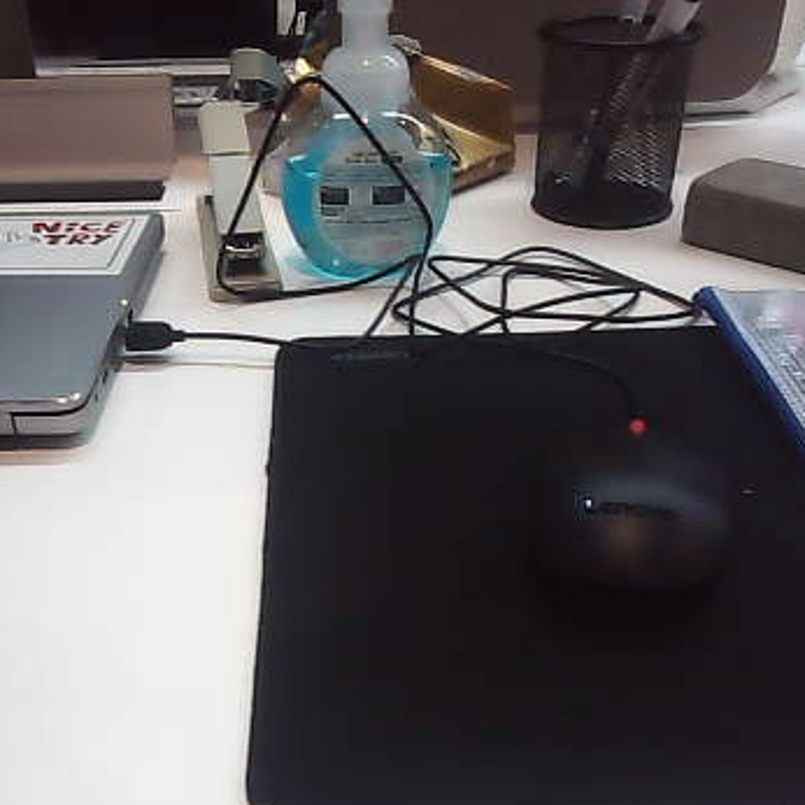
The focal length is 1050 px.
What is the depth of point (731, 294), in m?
0.482
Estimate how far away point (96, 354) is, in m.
0.437
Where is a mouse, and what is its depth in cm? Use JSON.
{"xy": [633, 517], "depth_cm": 31.8}
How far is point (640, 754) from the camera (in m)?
0.275
